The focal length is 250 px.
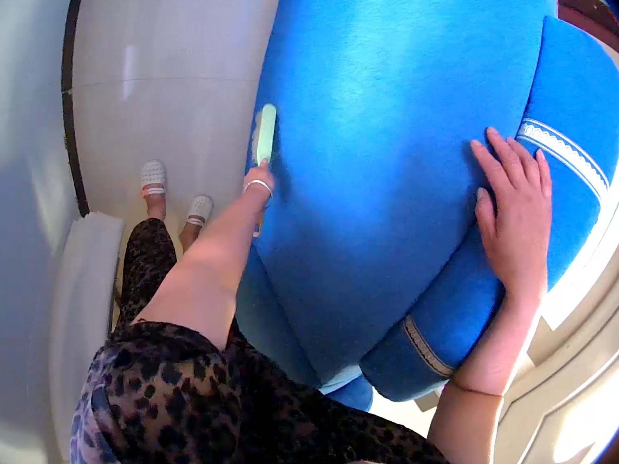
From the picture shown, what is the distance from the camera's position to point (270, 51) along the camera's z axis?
0.602 meters

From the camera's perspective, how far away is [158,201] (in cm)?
78.9

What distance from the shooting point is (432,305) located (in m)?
0.324

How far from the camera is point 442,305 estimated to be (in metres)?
0.307

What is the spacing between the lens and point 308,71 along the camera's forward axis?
0.481 m

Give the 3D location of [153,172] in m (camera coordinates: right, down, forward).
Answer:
(-0.546, -0.203, 0.744)

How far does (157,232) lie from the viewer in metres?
0.645

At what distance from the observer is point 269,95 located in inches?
25.54

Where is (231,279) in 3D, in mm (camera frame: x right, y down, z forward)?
(-102, 65, 320)

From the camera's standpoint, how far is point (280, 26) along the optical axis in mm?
540

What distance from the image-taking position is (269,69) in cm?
62.1

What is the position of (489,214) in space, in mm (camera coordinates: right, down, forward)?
(180, -14, 204)
